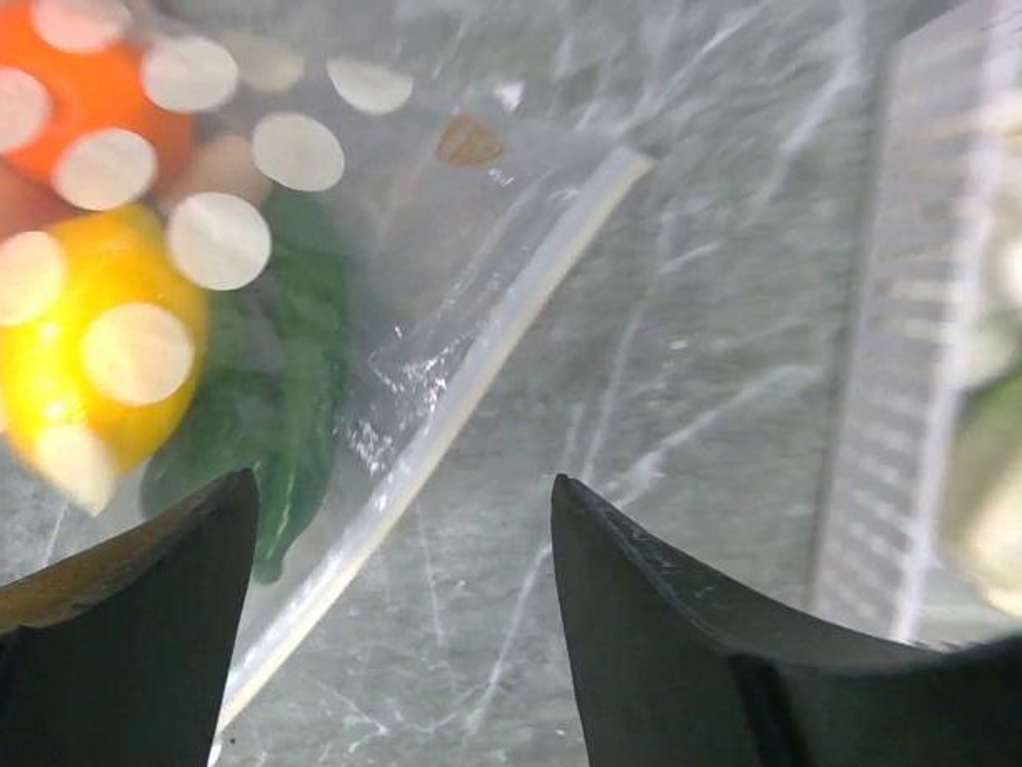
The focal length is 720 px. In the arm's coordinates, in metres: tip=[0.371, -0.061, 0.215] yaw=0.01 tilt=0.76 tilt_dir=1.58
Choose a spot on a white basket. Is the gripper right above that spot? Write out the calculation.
White basket: pixel (957, 62)
Spot straight below the gripper: (421, 390)
Offset right in the picture ≈ 0.193 m
Offset up in the picture ≈ 0.128 m
Picture right, in the arm's axes = (cos(yaw), sin(yaw)) = (cos(0.01), sin(0.01)) = (1.000, 0.010)
Picture up, in the arm's axes = (-sin(yaw), cos(yaw)) = (-0.010, 1.000)
Move = offset right × picture right + offset up × picture up = 0.193 × (1.000, 0.010) + 0.128 × (-0.010, 1.000) = (0.192, 0.130) m
New position = tip + move = (0.371, -0.061) + (0.192, 0.130) = (0.563, 0.069) m
Distance to move = √(0.192² + 0.130²) = 0.232 m
Lined up (within 0.02 m)? 0.232 ≥ 0.02, so no
